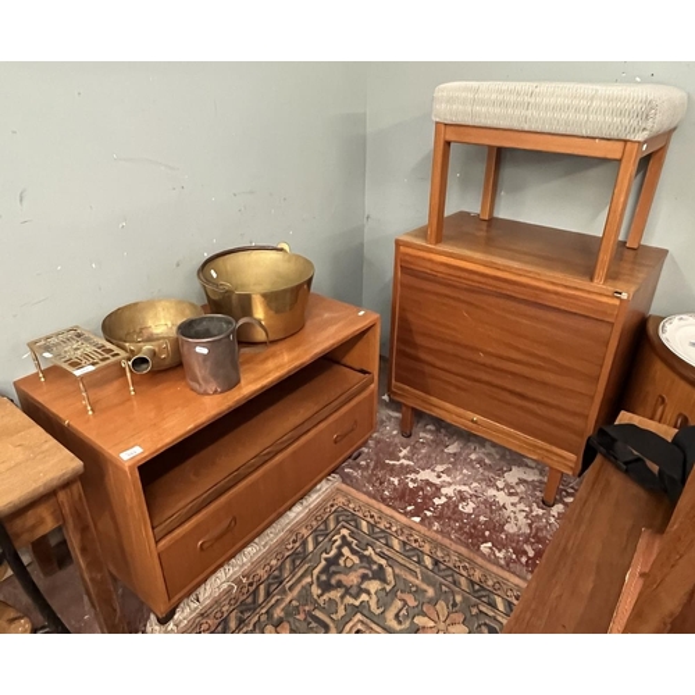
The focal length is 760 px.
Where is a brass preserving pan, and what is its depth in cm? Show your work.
Position in the image: (259, 288)
Endpoints: (198, 270), (306, 303)
Apparent size = √((306 - 198)² + (303 - 270)²) = 113 px
True size ≈ 29.2 cm
Distance from the camera = focal length · true size / apparent size = 760 · 29.2 / 113 = 196.4 cm
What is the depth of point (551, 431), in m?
1.951
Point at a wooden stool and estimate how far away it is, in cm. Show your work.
Position in the image: (559, 132)
Endpoints: (437, 132), (667, 146)
Apparent size = √((667 - 437)² + (146 - 132)²) = 230 px
True size ≈ 51.3 cm
Distance from the camera = focal length · true size / apparent size = 760 · 51.3 / 230 = 169.5 cm
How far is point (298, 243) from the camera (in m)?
2.347
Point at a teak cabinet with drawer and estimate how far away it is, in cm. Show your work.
Position in the image: (213, 446)
Endpoints: (91, 510), (377, 363)
Apparent size = √((377 - 91)² + (510 - 363)²) = 322 px
True size ≈ 75.0 cm
Distance from the camera = focal length · true size / apparent size = 760 · 75.0 / 322 = 177.0 cm
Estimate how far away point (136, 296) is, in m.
1.923
